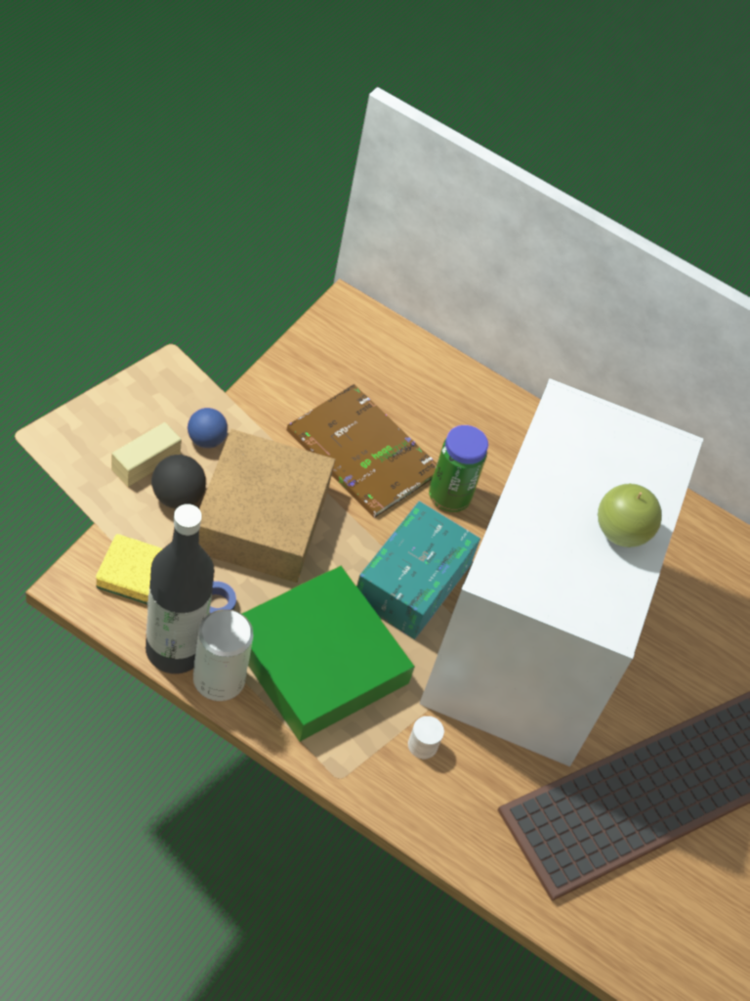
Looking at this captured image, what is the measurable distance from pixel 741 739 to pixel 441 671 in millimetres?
420

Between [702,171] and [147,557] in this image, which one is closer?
[147,557]

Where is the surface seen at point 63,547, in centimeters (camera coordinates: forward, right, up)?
(316.6, -62.7, -9.5)

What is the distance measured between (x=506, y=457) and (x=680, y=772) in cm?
53.0

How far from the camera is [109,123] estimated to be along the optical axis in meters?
3.886

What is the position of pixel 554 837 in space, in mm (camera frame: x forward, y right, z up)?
(1928, 220, -413)

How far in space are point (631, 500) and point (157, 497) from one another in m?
0.653

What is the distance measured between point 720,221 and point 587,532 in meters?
2.365

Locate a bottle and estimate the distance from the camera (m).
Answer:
[179,595], 1.841 m

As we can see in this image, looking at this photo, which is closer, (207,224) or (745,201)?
(207,224)

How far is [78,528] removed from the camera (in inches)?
125.90

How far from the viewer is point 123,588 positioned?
79.86 inches

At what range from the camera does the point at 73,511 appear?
321.9 cm

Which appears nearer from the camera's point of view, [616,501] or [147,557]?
[616,501]

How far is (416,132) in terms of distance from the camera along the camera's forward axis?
2.144 m

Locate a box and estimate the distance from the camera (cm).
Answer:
(323,653), 198.8 cm

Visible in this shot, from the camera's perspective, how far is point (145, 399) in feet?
7.338

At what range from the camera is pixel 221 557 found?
2094 mm

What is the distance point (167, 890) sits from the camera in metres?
2.793
